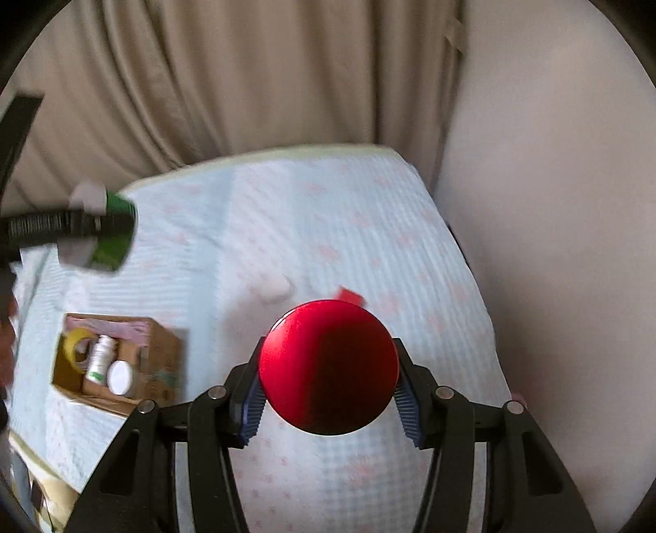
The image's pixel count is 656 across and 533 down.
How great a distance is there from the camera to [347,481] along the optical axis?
10.19 inches

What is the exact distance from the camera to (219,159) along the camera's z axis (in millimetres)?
686

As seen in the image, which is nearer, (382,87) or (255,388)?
(255,388)

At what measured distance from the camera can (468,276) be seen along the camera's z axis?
43.1cm

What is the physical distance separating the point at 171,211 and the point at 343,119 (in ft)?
1.88

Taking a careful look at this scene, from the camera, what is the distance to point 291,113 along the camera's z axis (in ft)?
2.04

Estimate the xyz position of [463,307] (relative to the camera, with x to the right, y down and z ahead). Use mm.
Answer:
(238, 48, 395)

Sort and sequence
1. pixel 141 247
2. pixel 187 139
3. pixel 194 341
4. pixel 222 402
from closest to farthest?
pixel 222 402
pixel 194 341
pixel 141 247
pixel 187 139

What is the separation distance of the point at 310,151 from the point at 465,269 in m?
0.53

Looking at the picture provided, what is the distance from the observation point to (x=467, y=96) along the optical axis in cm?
46.6

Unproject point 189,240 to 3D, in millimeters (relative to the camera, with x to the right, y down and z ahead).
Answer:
(-314, -91, 507)

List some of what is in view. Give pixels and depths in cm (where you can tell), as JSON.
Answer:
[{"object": "shiny red lid", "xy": [328, 367], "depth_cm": 8.5}, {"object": "white bottle", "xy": [101, 357]}, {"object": "yellow tape roll", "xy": [76, 342]}, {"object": "white-capped jar", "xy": [120, 377]}]

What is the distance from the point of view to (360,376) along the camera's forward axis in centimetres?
8.4

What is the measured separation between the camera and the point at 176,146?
683mm

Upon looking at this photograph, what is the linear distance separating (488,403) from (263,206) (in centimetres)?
59.3

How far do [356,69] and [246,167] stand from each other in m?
0.43

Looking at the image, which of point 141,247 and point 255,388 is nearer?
point 255,388

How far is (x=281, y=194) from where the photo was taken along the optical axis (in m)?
0.57
